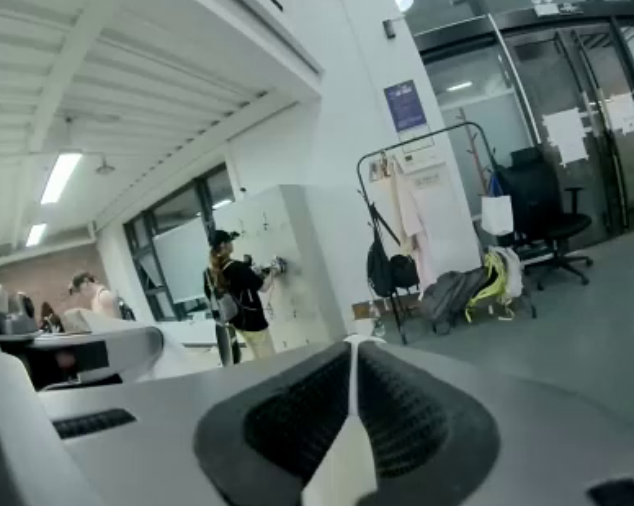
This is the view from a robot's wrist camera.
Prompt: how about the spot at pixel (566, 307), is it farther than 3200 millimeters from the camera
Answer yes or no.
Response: no

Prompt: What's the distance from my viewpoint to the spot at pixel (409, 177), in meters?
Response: I'd say 2.129 meters.

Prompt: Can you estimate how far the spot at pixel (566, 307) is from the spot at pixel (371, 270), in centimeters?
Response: That's roughly 159.1 centimeters.

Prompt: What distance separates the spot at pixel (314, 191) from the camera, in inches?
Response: Roughly 99.9 inches from the viewpoint.

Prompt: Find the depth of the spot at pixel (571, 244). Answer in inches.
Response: The depth is 72.7 inches.

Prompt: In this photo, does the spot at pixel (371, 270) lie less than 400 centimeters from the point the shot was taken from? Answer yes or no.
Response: yes

